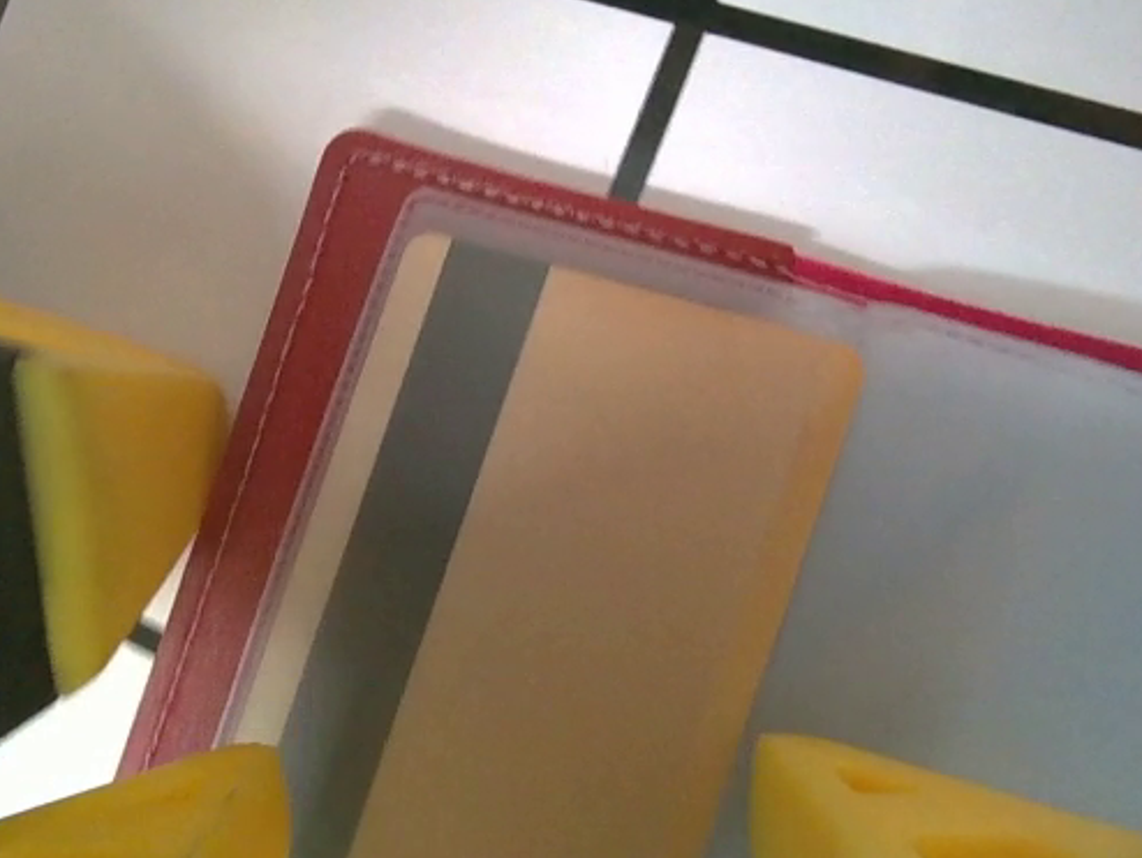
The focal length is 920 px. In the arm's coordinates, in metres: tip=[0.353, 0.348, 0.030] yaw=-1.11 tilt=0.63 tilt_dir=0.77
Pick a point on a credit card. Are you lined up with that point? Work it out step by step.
Credit card: at (611, 627)
Spot straight below the gripper: (527, 777)
Offset right in the image ~ 0.010 m
Offset up in the image ~ 0.015 m
Image right, in the arm's axes = (cos(yaw), sin(yaw)) = (cos(-1.11), sin(-1.11)) = (0.445, -0.896)
Image up, in the arm's axes = (-sin(yaw), cos(yaw)) = (0.896, 0.445)
Move = offset right * image right + offset up * image up = 0.010 * (0.445, -0.896) + 0.015 * (0.896, 0.445) = (0.018, -0.002) m
New position = tip + move = (0.353, 0.348) + (0.018, -0.002) = (0.371, 0.346) m
Length of the move = sqrt(0.018**2 + (-0.002)**2) = 0.018 m
Lined up (within 0.02 m)? 0.018 < 0.02, so yes
